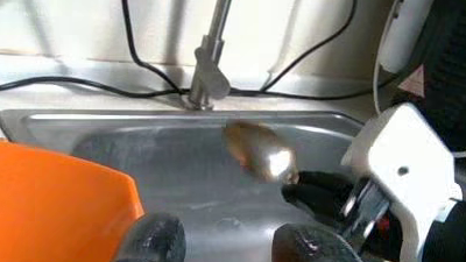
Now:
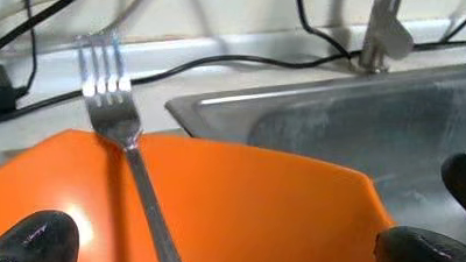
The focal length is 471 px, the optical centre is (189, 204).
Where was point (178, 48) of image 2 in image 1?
[15, 64]
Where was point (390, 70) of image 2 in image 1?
[214, 109]
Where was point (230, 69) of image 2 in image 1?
[66, 90]
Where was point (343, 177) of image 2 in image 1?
[113, 178]
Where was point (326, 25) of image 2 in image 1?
[161, 62]
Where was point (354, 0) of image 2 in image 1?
[187, 45]
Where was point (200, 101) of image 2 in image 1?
[31, 116]
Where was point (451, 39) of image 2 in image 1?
[268, 89]
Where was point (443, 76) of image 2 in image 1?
[256, 118]
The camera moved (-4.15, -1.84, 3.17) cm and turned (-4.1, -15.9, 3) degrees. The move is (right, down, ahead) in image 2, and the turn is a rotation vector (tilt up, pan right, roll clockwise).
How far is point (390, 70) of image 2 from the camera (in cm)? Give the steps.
Match in image 1: (214, 109)
Lens distortion: small
With the camera's turn undone = (214, 109) rotated by (4.1, 15.9, -3) degrees = (346, 62)
Parallax in x = 346 - 390 = -44 px
Pixels from centre = 346 - 189 = 157 px
Depth = (focal length * move right - pixels from centre * move ahead) / parallax = (471 * (-4.15) - 157 * 3.17) / (-44) = (-1954.65 - 497.69) / (-44) = -2452.34 / (-44) = 55.7 cm
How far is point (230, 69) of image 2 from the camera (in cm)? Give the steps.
Match in image 1: (66, 90)
Lens distortion: small
With the camera's turn undone = (66, 90) rotated by (4.1, 15.9, -3) degrees = (192, 61)
Parallax in x = 192 - 230 = -38 px
Pixels from centre = 192 - 189 = 3 px
Depth = (focal length * move right - pixels from centre * move ahead) / parallax = (471 * (-4.15) - 3 * 3.17) / (-38) = (-1954.65 - 9.51) / (-38) = -1964.16 / (-38) = 51.7 cm
